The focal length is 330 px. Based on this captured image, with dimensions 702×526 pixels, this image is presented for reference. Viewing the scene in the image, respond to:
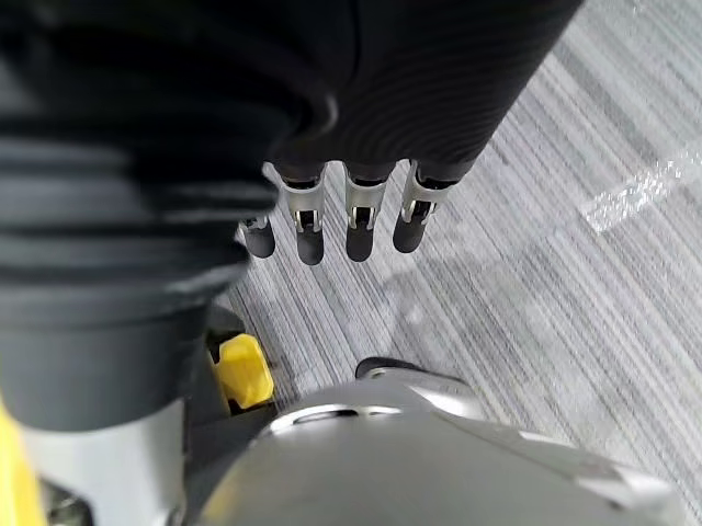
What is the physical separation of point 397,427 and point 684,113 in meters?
0.702

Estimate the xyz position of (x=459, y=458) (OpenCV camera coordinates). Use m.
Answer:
(0.048, 0.076, 0.136)

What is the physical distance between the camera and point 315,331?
1.884 feet

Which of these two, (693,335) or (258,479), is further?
(693,335)

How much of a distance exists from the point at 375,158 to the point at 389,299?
0.499 m

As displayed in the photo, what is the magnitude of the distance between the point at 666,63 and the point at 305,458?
0.791 metres

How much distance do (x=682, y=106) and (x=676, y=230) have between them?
20.7 centimetres

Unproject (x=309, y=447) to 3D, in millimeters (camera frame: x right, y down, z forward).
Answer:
(-14, 75, 143)

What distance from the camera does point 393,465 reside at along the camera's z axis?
0.427 feet

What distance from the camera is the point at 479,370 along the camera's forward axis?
510 millimetres

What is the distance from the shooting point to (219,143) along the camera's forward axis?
0.040 metres

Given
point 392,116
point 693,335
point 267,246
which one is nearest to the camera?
point 392,116

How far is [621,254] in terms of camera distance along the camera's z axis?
0.495 m

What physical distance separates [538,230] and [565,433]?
30.3 centimetres

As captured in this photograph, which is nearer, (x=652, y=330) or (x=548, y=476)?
(x=548, y=476)

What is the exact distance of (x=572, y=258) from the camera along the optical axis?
508 millimetres

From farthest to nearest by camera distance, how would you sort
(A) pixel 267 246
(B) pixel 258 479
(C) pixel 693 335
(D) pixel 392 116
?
(C) pixel 693 335 > (A) pixel 267 246 > (B) pixel 258 479 > (D) pixel 392 116

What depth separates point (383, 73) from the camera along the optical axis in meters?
0.047

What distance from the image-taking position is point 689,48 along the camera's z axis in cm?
51.7

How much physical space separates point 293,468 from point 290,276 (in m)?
0.484

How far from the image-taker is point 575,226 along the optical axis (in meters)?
0.515

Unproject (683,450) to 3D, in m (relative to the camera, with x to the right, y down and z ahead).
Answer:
(0.468, 0.242, 0.436)

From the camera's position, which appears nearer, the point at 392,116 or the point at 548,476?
the point at 392,116
